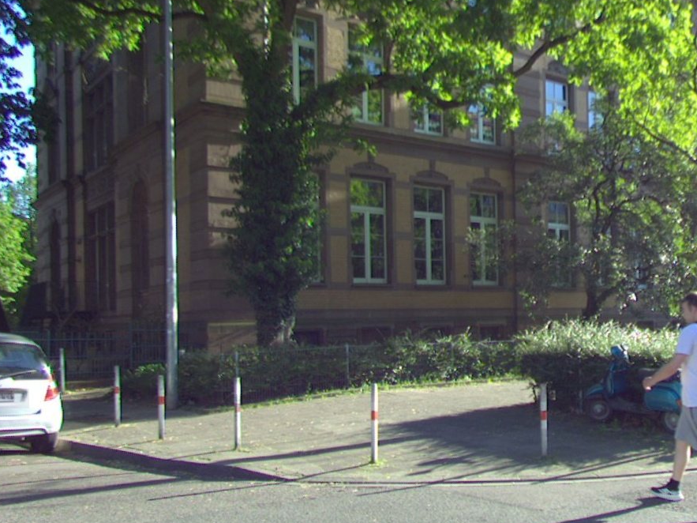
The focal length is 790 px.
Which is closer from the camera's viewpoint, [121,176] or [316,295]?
[316,295]

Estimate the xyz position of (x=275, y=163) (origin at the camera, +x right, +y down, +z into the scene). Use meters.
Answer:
(-1.47, -1.97, 16.94)

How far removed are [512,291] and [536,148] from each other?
4874 millimetres

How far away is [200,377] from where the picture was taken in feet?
45.8

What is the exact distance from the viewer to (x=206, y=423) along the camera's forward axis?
11.9m

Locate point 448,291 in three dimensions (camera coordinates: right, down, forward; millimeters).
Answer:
(3112, 892, 24251)

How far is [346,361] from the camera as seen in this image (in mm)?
14786

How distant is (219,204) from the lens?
67.4ft

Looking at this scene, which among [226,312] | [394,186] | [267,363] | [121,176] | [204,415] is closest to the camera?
[204,415]

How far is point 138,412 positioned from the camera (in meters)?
13.7

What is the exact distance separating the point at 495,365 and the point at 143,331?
904cm

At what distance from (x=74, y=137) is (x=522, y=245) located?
56.3ft

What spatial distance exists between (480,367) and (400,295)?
7039 mm

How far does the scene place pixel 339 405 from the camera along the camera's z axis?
12927mm

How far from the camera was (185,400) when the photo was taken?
14046 millimetres

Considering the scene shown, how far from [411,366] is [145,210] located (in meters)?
10.9

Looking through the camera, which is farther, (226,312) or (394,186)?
(394,186)

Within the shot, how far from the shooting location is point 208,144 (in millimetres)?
20552

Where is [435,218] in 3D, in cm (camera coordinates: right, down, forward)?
(326, -157, 2935)

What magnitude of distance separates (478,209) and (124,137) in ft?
35.6

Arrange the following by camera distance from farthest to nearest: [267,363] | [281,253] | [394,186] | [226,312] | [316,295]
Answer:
[394,186] > [316,295] > [226,312] > [281,253] > [267,363]

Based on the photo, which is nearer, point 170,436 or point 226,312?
point 170,436

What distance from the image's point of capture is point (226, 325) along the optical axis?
797 inches
